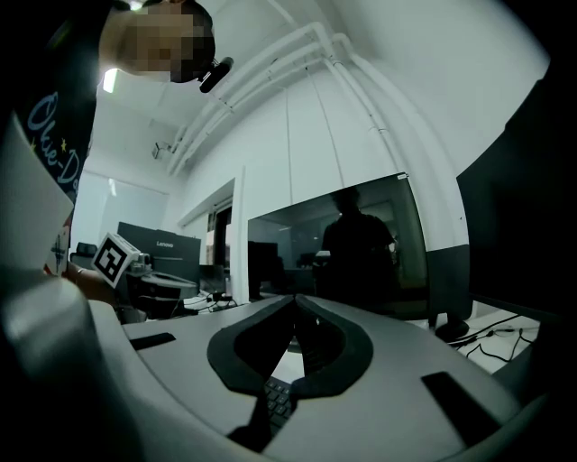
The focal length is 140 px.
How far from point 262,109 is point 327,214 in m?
1.601

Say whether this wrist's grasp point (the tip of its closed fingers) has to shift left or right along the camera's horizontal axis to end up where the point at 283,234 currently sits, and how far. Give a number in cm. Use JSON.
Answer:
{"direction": "left", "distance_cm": 3.2}

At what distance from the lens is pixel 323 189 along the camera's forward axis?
68.8cm

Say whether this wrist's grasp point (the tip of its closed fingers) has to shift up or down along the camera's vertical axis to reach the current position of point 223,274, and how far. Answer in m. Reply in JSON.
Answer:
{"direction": "down", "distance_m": 0.258}

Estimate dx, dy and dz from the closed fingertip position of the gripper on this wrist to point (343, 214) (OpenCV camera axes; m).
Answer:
(0.142, -0.098, 0.262)

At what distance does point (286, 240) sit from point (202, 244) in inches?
68.38

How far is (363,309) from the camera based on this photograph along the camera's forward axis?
296mm

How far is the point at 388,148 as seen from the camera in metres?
0.454

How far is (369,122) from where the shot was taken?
50.1 cm

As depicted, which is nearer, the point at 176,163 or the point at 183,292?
the point at 183,292

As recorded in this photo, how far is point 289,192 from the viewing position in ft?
2.630

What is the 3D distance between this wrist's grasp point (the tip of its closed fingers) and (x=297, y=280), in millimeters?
331

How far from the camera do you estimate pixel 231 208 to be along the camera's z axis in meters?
1.497

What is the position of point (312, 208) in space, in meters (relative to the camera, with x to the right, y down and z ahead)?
(0.056, -0.068, 0.428)

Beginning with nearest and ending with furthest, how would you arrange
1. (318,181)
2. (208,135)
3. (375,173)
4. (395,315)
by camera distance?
(395,315), (375,173), (318,181), (208,135)

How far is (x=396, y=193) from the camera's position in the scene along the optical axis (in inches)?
11.50

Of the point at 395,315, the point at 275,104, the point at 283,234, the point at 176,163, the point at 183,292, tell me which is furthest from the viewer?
the point at 176,163

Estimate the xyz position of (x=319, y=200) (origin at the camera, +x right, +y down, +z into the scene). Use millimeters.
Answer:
(78, -92, 418)

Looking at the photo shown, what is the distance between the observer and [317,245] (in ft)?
1.309

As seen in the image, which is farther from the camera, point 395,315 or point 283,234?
point 283,234

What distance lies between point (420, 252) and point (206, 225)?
2.092 meters

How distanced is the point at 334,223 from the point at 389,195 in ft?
0.540

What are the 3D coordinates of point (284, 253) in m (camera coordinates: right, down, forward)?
(-0.035, 0.079, 0.467)

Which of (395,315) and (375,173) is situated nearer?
(395,315)

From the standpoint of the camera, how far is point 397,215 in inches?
11.27

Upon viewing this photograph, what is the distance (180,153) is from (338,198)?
9.519 ft

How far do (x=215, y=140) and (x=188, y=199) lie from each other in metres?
1.084
